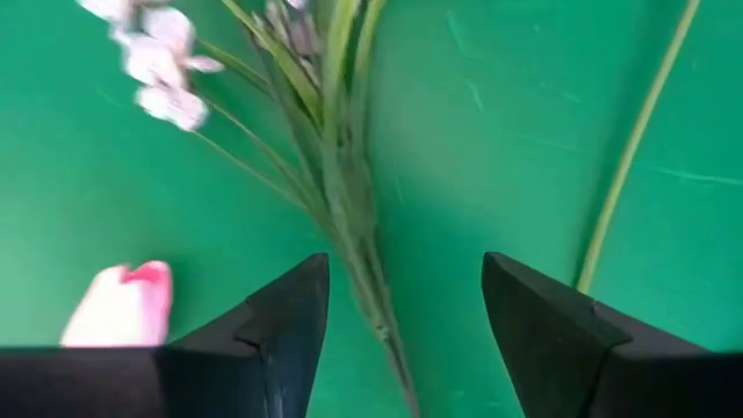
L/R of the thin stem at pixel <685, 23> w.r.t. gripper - right
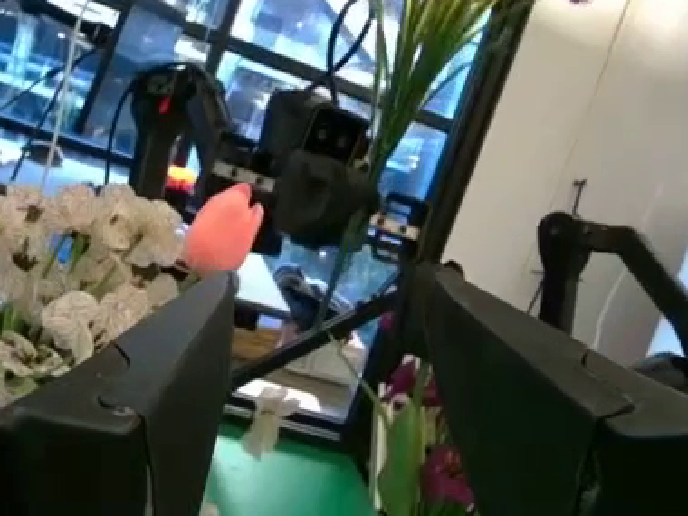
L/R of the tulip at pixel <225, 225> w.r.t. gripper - left
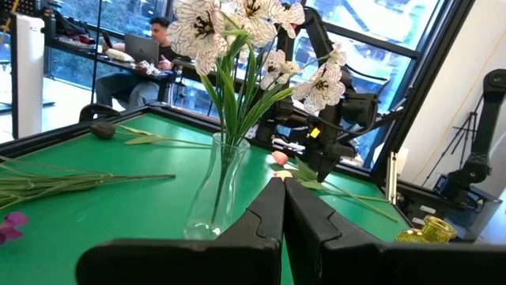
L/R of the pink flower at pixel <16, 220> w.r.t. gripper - left
